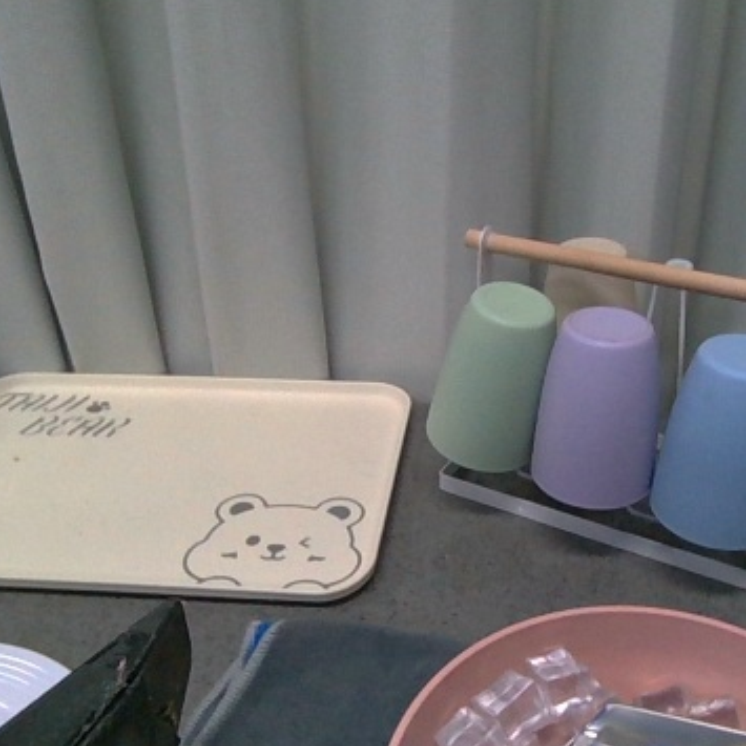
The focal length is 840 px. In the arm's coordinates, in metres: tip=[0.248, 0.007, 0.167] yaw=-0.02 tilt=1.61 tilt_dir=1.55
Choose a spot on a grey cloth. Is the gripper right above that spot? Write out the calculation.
Grey cloth: at (288, 736)
Where the gripper would land: below the image
Error right in the image ≈ -0.094 m
Error up in the image ≈ 0.220 m
Image right, in the arm's axes = (cos(yaw), sin(yaw)) = (cos(-0.02), sin(-0.02)) = (1.000, -0.020)
Image up, in the arm's axes = (-sin(yaw), cos(yaw)) = (0.020, 1.000)
Move = error right * image right + error up * image up = -0.094 * (1.000, -0.020) + 0.220 * (0.020, 1.000) = (-0.090, 0.222) m
Goal = tip + move = (0.248, 0.007) + (-0.090, 0.222) = (0.158, 0.229) m
Length of the move = sqrt((-0.090)^2 + 0.222^2) = 0.240 m
Lined up (within 0.02 m)? 0.240 >= 0.02, so no
